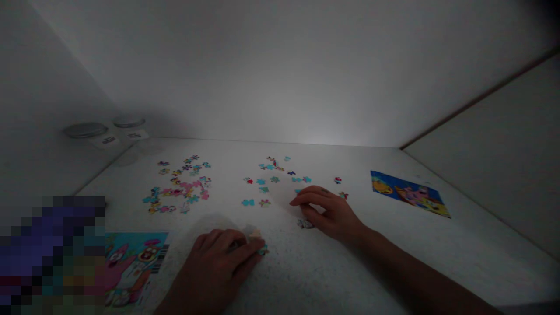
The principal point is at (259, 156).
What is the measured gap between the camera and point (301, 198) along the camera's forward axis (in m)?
0.230

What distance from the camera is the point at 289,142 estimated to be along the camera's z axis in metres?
0.431

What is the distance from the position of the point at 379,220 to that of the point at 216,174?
0.387 m

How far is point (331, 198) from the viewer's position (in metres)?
0.217

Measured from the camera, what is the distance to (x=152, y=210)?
254 millimetres

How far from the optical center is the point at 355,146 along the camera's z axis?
47.1 centimetres

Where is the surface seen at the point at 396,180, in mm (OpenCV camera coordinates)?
(381, 87, 379)

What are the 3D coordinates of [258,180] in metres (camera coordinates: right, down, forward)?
(0.000, 0.076, 0.332)

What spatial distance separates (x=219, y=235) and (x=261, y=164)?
0.224m

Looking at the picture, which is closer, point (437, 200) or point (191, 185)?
point (191, 185)

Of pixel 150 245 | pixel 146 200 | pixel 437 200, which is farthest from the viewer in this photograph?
pixel 437 200

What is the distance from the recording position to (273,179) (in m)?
0.340

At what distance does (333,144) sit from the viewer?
0.456 m

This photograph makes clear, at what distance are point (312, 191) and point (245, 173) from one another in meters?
0.171

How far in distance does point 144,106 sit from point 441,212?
0.741 m

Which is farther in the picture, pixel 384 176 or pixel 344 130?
pixel 344 130

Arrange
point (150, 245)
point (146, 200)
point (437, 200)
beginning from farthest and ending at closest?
point (437, 200) > point (146, 200) > point (150, 245)

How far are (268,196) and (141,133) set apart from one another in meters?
0.337

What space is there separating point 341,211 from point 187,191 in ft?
0.950

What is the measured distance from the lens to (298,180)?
0.343 m

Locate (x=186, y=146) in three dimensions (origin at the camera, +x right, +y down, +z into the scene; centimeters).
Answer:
(-21.3, -4.0, 40.1)

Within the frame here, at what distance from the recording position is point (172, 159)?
36.0 centimetres
